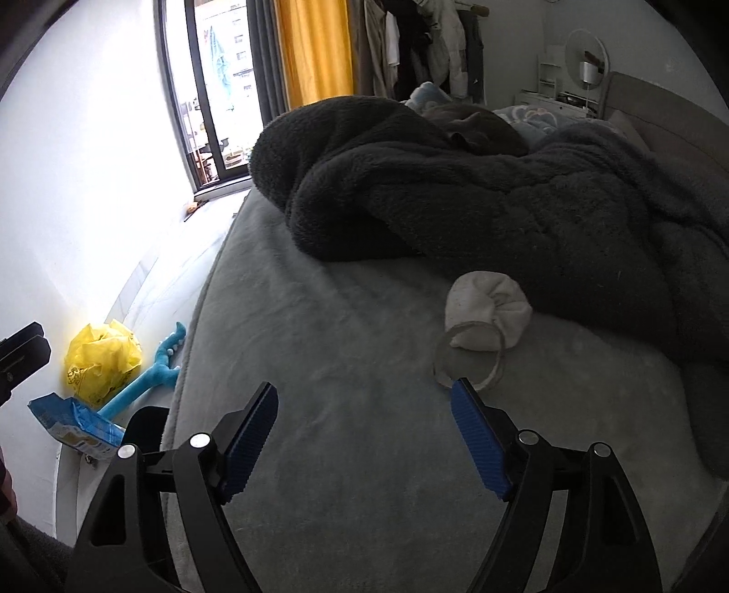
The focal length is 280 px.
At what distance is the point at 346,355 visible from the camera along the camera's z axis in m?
0.21

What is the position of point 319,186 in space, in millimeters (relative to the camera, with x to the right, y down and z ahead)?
(-41, -111, 237)

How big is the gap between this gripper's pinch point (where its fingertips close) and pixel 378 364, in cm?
7.1

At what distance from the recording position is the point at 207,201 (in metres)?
1.81

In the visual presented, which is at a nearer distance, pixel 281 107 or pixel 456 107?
pixel 456 107

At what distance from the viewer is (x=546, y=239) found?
20.9 centimetres

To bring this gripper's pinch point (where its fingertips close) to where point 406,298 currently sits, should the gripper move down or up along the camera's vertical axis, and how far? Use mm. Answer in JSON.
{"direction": "up", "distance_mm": 45}

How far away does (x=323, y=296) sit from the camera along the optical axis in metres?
0.26

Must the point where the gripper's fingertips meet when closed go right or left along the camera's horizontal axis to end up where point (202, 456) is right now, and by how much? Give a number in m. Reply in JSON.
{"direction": "left", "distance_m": 0.047}

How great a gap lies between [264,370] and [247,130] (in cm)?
227.2

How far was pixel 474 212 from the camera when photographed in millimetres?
220

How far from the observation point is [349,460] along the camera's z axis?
0.15 meters

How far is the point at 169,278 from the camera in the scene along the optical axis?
1.12 metres

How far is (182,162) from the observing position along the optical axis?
160.6cm

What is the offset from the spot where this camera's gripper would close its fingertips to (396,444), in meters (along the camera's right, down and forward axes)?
(0.018, 0.046, 0.024)

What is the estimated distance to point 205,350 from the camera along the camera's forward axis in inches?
8.73

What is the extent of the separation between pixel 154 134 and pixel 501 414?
2.15 metres

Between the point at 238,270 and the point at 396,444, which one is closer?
the point at 396,444

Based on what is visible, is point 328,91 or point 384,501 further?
point 328,91

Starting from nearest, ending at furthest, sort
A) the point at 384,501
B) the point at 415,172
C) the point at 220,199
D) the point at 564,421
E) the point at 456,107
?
the point at 384,501, the point at 564,421, the point at 415,172, the point at 456,107, the point at 220,199

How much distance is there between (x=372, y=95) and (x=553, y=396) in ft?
5.58

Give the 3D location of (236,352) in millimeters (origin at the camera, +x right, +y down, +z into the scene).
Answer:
(-105, 37, 211)

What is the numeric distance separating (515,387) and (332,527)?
15.2cm

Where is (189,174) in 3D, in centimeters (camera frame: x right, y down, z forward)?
(-139.0, -105.8, 172.3)

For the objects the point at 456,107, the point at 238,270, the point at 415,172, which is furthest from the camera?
the point at 456,107

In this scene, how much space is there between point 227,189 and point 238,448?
2226 mm

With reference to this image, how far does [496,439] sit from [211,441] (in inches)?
3.41
